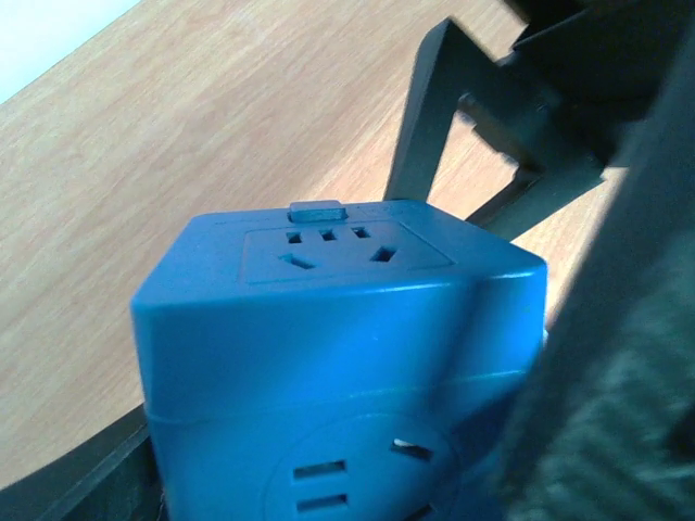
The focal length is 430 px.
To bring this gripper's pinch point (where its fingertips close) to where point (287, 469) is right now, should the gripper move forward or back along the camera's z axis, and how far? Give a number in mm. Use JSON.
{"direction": "back", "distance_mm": 37}

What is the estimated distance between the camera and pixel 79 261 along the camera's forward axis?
34.9 cm

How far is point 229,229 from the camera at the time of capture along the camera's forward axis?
8.5 cm

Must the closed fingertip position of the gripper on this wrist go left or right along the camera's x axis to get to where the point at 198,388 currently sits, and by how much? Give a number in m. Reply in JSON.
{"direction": "left", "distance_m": 0.019}

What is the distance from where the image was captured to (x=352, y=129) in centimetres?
39.1

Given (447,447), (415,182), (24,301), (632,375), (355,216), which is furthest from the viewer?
(24,301)

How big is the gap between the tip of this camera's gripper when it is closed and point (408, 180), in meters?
0.062

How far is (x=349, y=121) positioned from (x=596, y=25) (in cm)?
31.1

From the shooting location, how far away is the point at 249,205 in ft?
1.192

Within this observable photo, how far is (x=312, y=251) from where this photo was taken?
7.0 centimetres

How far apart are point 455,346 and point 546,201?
8.9 centimetres

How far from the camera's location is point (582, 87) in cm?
11.5

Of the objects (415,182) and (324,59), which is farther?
(324,59)

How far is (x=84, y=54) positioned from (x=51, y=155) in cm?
12.4

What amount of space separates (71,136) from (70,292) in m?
0.158

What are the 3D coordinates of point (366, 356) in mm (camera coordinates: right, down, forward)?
(3, 13, 56)

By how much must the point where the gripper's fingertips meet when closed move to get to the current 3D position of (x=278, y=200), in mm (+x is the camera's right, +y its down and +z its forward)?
(-57, -83, 270)

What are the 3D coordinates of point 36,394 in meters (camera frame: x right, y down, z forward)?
(-0.226, 0.101, 0.310)

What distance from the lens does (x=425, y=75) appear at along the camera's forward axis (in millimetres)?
116

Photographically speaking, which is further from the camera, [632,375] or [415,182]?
[415,182]

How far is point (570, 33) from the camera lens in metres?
0.103

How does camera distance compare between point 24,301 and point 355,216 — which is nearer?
point 355,216

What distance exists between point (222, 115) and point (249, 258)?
373mm

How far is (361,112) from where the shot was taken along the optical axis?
39.7 cm

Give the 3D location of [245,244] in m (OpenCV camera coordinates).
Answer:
(-0.017, -0.002, 0.074)

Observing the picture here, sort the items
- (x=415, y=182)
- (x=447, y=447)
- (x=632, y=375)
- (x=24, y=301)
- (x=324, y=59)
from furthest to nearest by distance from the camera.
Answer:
(x=324, y=59) → (x=24, y=301) → (x=415, y=182) → (x=447, y=447) → (x=632, y=375)

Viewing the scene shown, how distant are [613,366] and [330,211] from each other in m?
0.063
